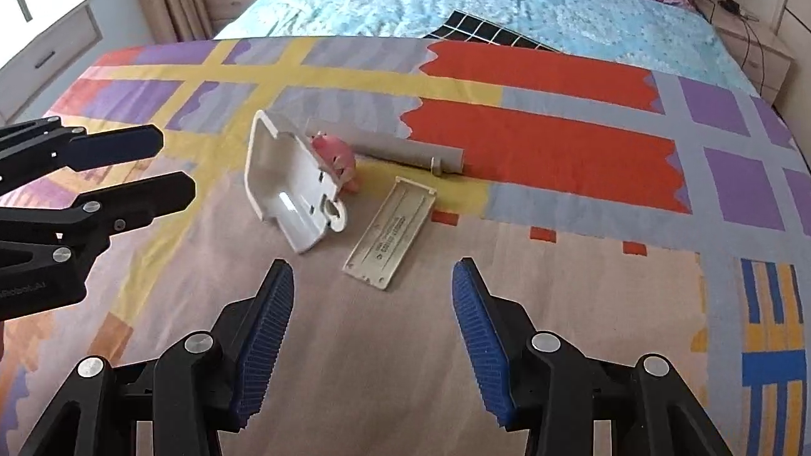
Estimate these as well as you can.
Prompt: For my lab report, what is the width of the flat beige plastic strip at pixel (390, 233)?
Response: 21mm

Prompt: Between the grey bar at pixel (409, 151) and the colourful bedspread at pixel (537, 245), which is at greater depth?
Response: the grey bar

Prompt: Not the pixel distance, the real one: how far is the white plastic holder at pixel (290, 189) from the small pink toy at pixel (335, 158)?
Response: 27mm

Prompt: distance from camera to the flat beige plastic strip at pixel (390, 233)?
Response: 162mm

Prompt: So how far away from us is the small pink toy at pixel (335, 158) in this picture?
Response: 163mm

